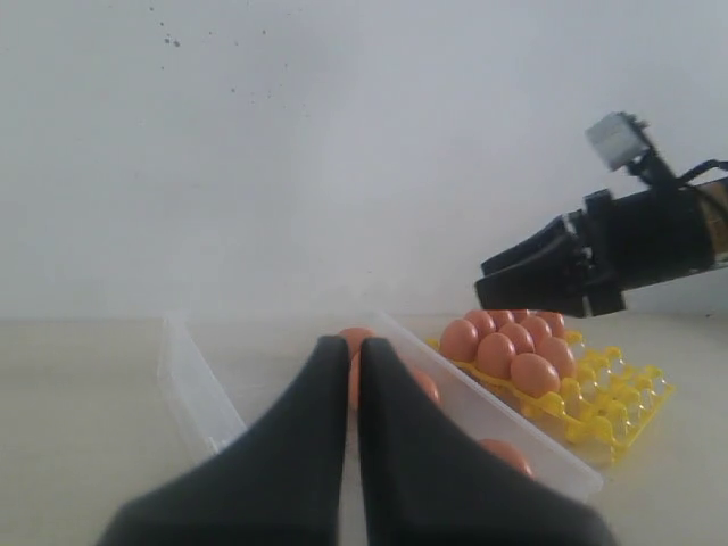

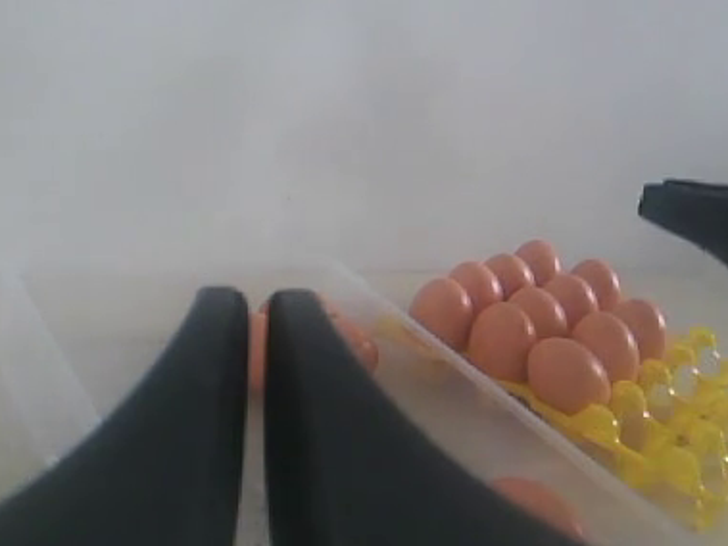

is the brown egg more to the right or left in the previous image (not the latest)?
Right

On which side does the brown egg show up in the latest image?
Right

